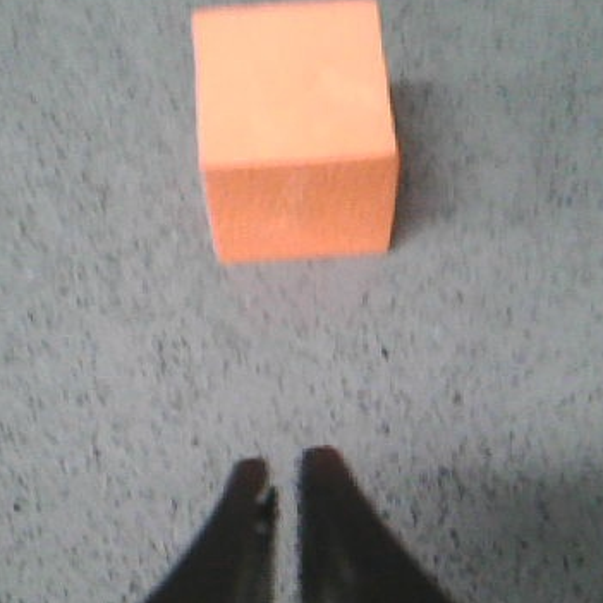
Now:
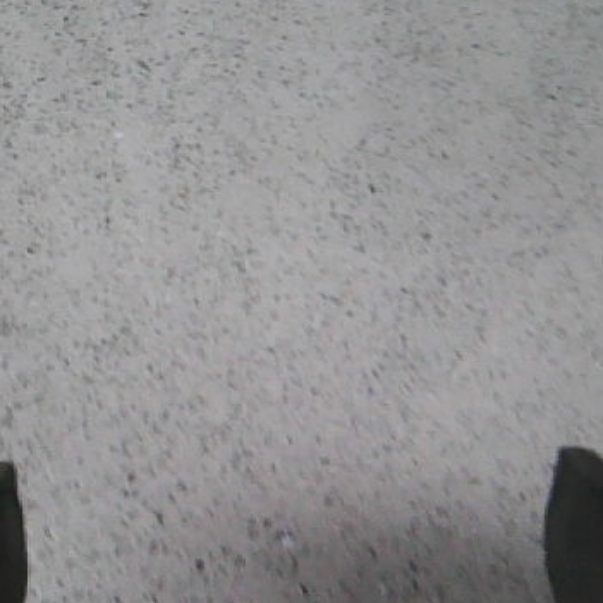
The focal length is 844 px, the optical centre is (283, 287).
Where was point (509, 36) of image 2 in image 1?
[507, 135]
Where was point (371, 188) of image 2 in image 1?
[384, 352]
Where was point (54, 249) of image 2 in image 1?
[42, 504]
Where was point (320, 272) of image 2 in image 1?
hidden
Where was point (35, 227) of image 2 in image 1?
[18, 481]
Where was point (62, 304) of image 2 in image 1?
[59, 572]
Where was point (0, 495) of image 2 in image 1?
on the gripper
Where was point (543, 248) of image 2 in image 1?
[594, 387]
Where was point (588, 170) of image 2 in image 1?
out of view
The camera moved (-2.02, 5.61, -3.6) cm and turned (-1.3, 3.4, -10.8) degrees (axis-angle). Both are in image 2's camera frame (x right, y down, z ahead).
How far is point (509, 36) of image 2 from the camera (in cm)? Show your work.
Match in image 1: (507, 135)
Lens distortion: small
Corrected for the turn = (507, 135) rotated by (1.3, -3.4, 10.8) degrees = (481, 157)
Parallax in y = 157 - 36 = 121 px
Pixels from centre = 157 - 287 = -130 px
Depth = (focal length * move down - pixels from centre * move ahead) / parallax = (844 * 5.61 - (-130) * (-3.6)) / 121 = (4734.84 - 468) / 121 = 4266.84 / 121 = 35.3 cm
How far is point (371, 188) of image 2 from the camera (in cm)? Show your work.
Match in image 1: (384, 352)
Lens distortion: small
Corrected for the turn = (384, 352) rotated by (1.3, -3.4, 10.8) degrees = (322, 346)
Parallax in y = 346 - 188 = 158 px
Pixels from centre = 346 - 287 = 59 px
Depth = (focal length * move down - pixels from centre * move ahead) / parallax = (844 * 5.61 - 59 * (-3.6)) / 158 = (4734.84 - (-212.4)) / 158 = 4947.24 / 158 = 31.3 cm
